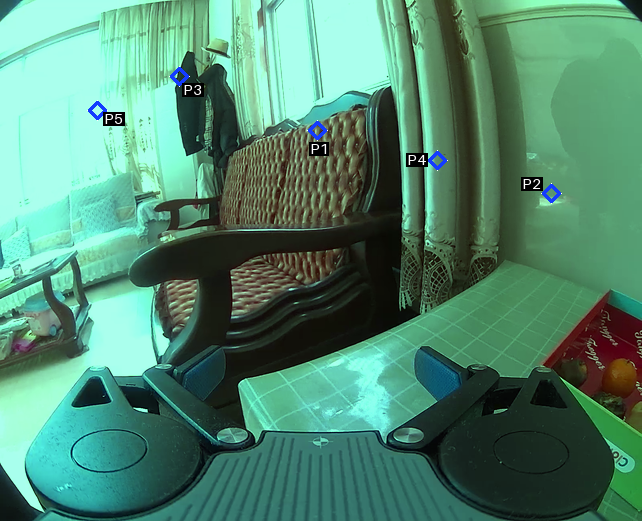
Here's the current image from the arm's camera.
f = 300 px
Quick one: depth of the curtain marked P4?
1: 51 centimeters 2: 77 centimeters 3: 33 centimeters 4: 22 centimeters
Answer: 1
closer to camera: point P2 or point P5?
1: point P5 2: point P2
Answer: 2
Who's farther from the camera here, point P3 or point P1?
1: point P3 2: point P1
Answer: 1
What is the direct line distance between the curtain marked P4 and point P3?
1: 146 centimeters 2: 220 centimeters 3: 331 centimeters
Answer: 2
